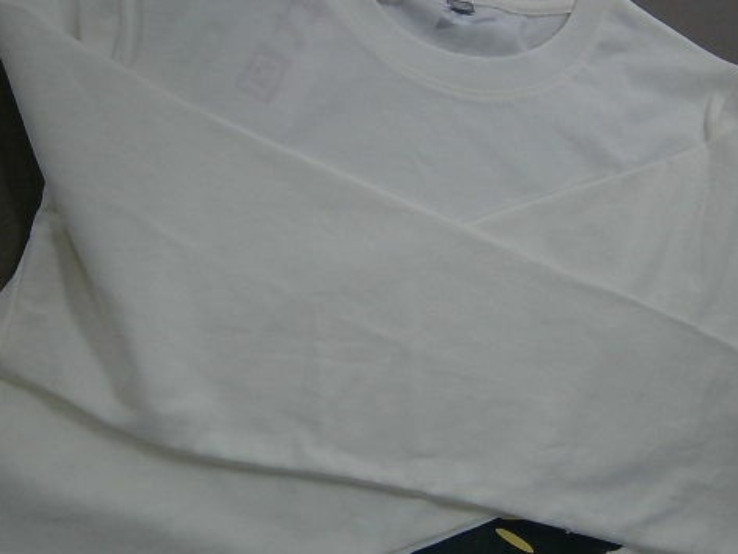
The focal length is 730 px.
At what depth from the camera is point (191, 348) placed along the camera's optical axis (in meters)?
0.323

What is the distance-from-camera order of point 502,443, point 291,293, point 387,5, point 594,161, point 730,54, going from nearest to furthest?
1. point 291,293
2. point 502,443
3. point 387,5
4. point 594,161
5. point 730,54

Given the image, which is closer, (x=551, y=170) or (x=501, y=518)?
(x=501, y=518)

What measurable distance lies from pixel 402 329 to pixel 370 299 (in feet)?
0.071

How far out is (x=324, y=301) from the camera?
35.0 cm

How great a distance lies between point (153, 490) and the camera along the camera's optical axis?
0.308m

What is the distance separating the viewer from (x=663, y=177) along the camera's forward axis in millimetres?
445

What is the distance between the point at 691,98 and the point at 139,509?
403mm

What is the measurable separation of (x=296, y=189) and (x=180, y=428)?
4.86 inches

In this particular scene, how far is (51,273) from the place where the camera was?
311 millimetres

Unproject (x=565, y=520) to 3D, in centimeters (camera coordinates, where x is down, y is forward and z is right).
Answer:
(12.2, 37.3, 9.9)

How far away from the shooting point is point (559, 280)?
0.401 metres

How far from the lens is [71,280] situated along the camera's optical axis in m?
0.314

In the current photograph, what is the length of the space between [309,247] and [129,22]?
0.450ft

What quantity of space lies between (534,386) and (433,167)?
0.126m

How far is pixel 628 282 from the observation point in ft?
1.373

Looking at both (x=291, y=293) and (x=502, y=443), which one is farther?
(x=502, y=443)

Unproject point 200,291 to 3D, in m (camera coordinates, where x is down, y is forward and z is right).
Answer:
(0.007, 0.330, -0.076)

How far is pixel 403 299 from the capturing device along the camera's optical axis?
365mm

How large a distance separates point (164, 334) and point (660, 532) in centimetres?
27.6

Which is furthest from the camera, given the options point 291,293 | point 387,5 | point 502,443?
point 387,5

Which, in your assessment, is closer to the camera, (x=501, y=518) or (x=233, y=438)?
(x=233, y=438)

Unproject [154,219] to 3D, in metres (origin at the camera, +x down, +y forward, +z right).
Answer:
(-0.026, 0.330, -0.096)
